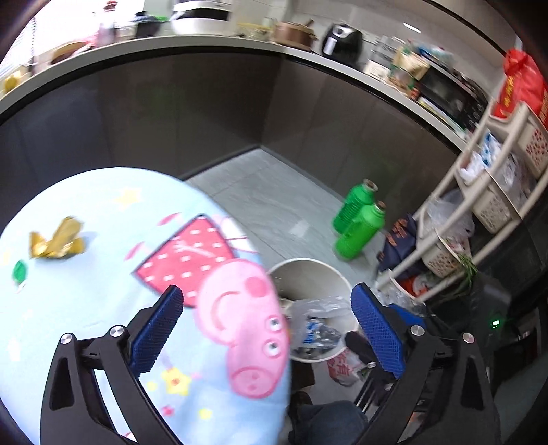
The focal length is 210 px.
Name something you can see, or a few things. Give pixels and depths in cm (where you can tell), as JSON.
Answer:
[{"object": "small green scrap", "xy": [19, 270]}, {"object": "crumpled gold wrapper", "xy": [57, 240]}, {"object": "light blue cartoon-pig cloth", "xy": [103, 212], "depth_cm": 24.3}]

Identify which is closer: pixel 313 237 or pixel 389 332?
pixel 389 332

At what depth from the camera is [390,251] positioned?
81.3 centimetres

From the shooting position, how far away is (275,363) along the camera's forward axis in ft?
0.61

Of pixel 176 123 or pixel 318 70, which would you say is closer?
pixel 176 123

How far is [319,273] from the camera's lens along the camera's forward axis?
1.352ft

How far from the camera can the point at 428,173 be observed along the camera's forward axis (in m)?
0.84

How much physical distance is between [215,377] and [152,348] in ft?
0.44

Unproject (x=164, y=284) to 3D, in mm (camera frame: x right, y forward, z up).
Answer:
(-117, 212, -62)

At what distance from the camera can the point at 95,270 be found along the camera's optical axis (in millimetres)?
193

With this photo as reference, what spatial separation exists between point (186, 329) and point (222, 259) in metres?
0.10

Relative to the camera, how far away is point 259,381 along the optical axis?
0.560ft

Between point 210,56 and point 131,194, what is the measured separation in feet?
2.66

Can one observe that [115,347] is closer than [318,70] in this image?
Yes

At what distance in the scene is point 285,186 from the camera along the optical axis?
1.29m

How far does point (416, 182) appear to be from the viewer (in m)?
0.92

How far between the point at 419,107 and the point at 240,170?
1.11 m

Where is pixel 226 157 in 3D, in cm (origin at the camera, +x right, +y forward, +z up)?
(-27.6, 128.9, 46.9)
